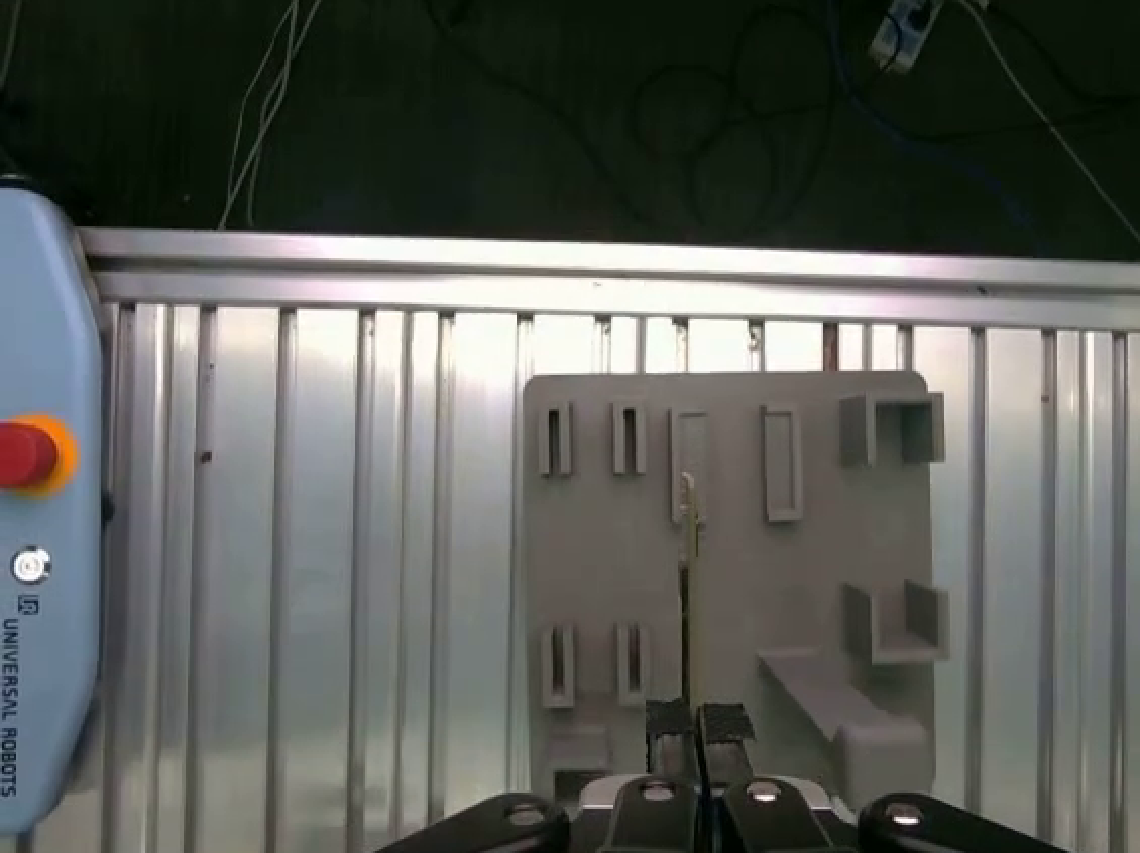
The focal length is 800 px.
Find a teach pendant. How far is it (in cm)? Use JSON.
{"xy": [43, 541], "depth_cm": 35.9}
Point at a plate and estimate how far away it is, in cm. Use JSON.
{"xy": [608, 563], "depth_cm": 40.1}
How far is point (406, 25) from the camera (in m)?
1.232
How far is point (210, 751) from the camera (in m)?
0.395
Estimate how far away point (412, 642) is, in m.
0.402
